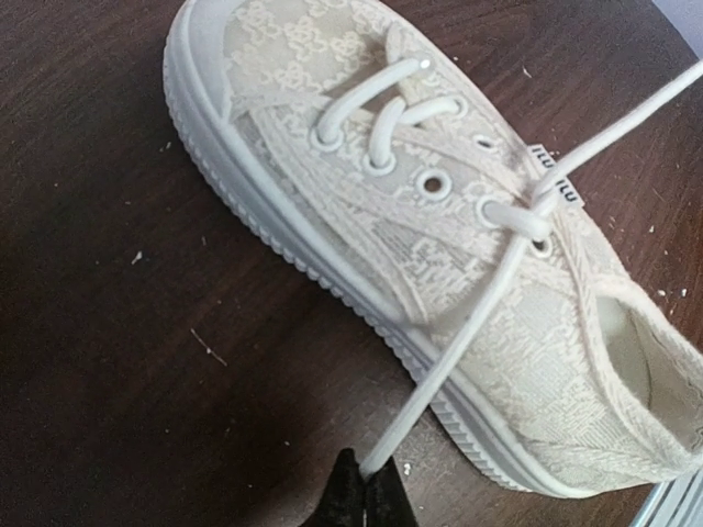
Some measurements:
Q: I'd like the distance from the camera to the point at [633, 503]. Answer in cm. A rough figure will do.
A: 15
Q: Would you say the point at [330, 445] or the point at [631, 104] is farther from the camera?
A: point at [631, 104]
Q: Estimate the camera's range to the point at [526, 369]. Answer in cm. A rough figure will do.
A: 8
